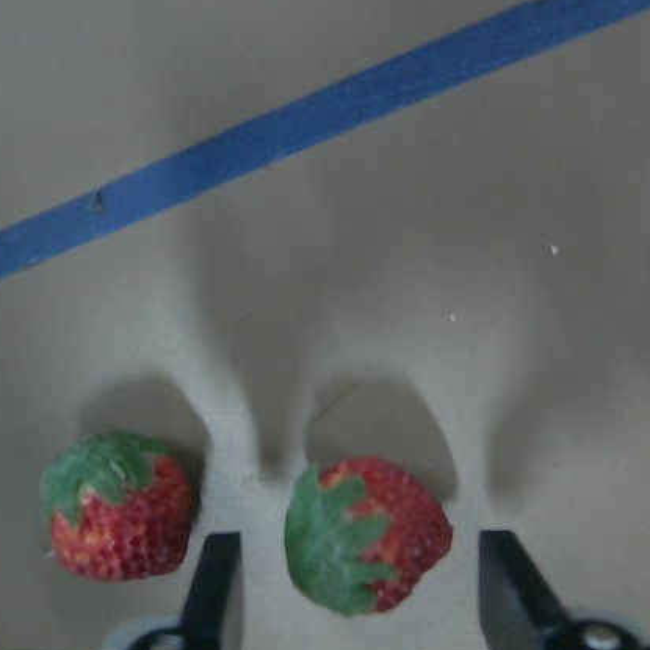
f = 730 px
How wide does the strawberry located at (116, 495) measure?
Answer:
31 millimetres.
